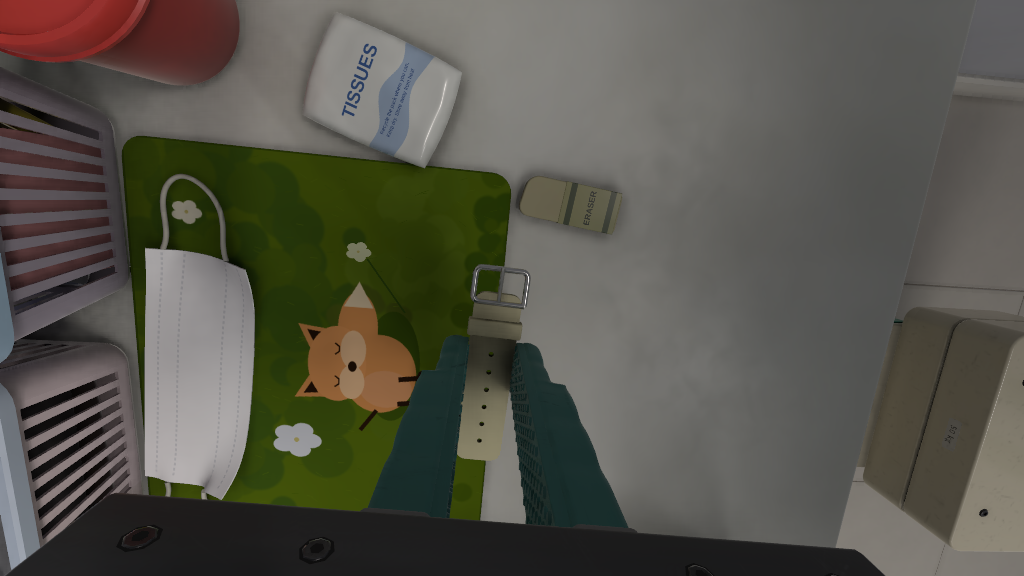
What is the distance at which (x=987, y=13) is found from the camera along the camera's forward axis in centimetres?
68.5

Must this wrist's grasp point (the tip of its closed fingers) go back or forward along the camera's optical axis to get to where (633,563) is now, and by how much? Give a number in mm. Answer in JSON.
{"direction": "back", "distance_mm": 138}

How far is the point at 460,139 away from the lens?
0.245m

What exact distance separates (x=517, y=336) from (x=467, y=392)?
37 mm

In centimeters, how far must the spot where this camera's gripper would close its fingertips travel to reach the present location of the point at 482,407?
2.3

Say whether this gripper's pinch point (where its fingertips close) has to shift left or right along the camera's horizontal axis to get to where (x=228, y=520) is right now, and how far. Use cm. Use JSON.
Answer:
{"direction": "left", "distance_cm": 3.2}

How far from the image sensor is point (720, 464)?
0.985 ft

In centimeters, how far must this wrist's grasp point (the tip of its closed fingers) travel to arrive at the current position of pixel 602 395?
11.2

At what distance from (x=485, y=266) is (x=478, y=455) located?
0.095m

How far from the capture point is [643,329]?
0.905 feet

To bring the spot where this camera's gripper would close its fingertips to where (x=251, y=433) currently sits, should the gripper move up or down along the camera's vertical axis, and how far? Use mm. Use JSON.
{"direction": "down", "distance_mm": 57}

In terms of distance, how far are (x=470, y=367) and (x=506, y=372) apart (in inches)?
0.68

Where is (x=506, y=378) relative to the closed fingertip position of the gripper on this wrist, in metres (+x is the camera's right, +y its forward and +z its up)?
(0.008, -0.001, -0.007)

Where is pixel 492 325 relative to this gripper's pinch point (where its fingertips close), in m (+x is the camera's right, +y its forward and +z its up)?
(0.002, -0.010, 0.019)

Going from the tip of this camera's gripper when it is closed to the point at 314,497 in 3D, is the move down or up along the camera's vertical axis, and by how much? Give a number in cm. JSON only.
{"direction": "down", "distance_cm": 10.3}

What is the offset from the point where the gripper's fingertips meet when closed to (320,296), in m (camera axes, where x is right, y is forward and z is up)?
(-0.104, 0.051, 0.031)

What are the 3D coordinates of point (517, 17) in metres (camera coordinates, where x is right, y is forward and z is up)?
(0.003, 0.234, 0.149)

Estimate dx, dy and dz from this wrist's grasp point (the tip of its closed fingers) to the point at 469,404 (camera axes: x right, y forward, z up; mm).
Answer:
(-10, 0, -20)

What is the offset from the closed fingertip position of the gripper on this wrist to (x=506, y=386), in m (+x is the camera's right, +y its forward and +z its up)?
(0.008, 0.000, -0.011)

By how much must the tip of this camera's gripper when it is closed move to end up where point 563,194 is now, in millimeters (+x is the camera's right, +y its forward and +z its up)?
(41, 43, 91)
